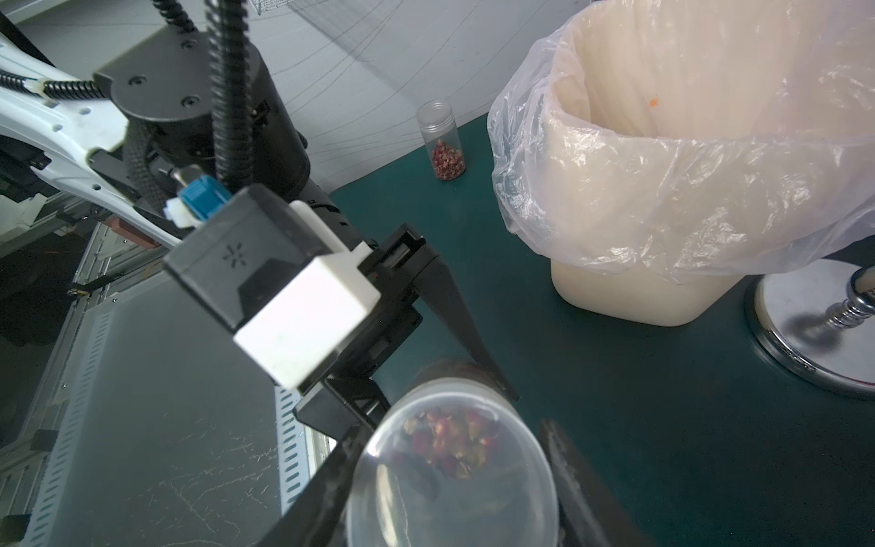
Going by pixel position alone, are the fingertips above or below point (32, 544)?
above
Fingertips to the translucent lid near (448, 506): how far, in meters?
approx. 0.018 meters
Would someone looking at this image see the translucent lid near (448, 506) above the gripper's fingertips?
no
